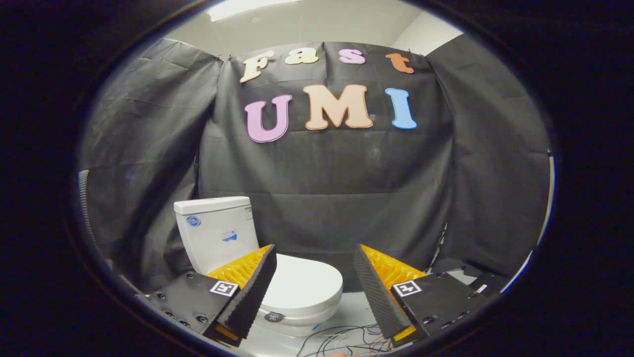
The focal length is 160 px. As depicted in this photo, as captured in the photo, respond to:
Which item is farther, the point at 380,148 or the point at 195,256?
the point at 380,148

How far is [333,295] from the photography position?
32.5 cm

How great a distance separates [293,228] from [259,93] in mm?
909

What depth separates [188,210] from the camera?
15.98 inches

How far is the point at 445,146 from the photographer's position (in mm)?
717

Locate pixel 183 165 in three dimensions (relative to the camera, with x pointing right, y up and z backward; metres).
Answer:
(-0.815, 0.135, -0.709)

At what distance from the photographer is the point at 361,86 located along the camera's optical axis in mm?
696

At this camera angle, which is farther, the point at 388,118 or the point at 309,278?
the point at 388,118

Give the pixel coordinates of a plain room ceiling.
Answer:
[317,20]

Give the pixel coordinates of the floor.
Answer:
[354, 310]

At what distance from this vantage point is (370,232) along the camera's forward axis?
812 mm

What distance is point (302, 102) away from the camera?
29.23 inches

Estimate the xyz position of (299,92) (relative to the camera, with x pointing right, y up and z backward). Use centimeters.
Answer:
(-10.9, 56.7, -73.5)

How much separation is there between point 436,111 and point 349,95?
0.552 m

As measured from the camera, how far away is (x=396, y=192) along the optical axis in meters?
0.793

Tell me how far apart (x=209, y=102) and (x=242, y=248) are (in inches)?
40.50

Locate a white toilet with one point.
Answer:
(277, 277)

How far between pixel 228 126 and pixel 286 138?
0.393 m

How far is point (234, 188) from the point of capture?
81.8 cm
